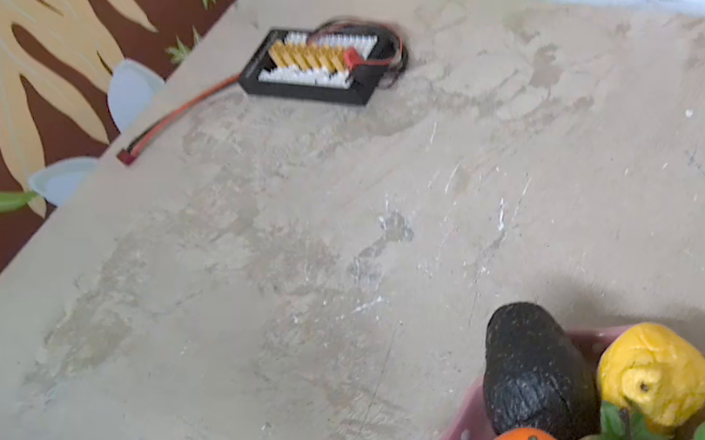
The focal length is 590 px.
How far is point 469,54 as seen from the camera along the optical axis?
523 mm

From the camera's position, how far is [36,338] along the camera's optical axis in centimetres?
56.1

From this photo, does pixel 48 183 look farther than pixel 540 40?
Yes

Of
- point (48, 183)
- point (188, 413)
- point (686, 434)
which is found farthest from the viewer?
point (48, 183)

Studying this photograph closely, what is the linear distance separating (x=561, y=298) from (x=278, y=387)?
197mm

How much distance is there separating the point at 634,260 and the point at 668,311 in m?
0.041

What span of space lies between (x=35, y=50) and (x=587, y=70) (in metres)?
0.512

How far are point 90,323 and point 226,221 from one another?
0.415 ft

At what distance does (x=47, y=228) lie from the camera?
2.126ft

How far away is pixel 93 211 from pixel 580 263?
0.456m

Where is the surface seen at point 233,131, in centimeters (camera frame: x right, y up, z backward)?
(-9.6, 7.2, -60.7)

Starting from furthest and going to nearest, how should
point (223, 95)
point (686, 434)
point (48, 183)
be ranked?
point (48, 183), point (223, 95), point (686, 434)

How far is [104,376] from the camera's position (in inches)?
19.70

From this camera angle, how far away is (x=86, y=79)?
0.714 metres

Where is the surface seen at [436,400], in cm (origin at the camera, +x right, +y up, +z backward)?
(5.1, -10.3, -35.3)

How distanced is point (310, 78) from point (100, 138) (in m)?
0.270

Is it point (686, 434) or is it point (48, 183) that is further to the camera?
point (48, 183)

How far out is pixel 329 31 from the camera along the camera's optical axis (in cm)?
59.2

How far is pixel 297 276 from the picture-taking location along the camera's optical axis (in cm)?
46.6

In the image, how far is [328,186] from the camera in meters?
0.507

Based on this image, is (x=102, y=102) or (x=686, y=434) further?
(x=102, y=102)

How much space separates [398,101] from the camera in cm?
52.9

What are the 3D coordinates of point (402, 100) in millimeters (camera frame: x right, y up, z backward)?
(48, 94, -527)
